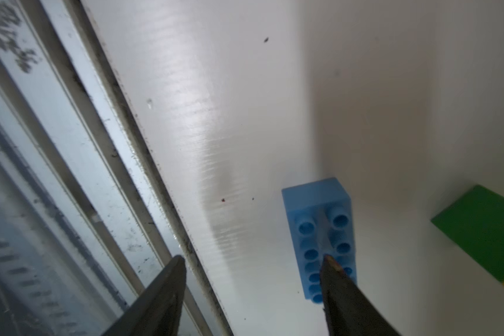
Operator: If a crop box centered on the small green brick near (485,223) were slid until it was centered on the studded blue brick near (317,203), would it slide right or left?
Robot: Left
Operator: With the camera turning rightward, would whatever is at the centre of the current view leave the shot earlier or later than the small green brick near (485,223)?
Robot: Earlier
